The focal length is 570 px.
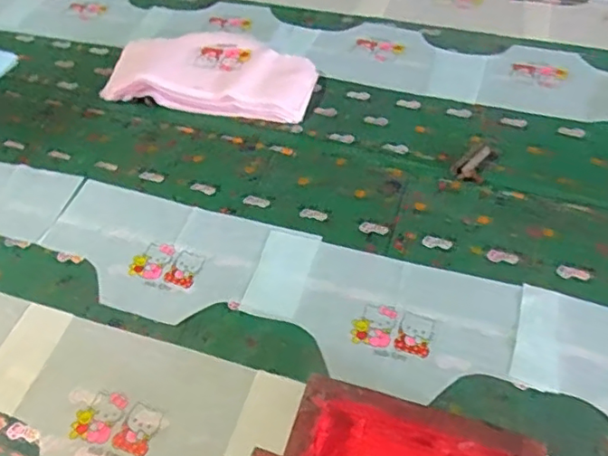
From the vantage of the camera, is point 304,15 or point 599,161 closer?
point 599,161

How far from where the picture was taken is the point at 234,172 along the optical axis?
0.78m

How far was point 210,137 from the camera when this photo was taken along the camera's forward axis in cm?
83.7

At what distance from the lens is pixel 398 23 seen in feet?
3.46

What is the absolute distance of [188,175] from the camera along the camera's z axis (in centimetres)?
79.2

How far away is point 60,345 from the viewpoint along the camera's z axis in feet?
2.00

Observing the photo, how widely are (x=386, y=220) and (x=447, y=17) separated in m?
0.51

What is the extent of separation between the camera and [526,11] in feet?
3.45

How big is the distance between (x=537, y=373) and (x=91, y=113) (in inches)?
29.18

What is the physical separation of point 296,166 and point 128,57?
376 mm

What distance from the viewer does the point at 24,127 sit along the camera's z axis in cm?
86.7

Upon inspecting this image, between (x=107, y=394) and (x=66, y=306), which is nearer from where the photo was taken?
(x=107, y=394)

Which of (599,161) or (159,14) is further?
(159,14)

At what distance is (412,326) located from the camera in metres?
0.63

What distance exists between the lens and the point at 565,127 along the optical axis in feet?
2.78

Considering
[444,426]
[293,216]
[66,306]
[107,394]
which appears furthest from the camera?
[293,216]

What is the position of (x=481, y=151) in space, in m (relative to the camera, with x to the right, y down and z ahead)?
(0.242, -0.104, 0.797)

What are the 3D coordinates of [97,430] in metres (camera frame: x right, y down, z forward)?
(-0.203, 0.199, 0.551)

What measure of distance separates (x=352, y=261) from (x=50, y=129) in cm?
52.6

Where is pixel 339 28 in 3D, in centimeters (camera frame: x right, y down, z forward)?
(6.4, -36.1, 104.2)

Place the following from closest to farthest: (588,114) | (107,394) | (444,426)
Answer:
1. (444,426)
2. (107,394)
3. (588,114)

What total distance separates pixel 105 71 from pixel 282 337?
2.051ft
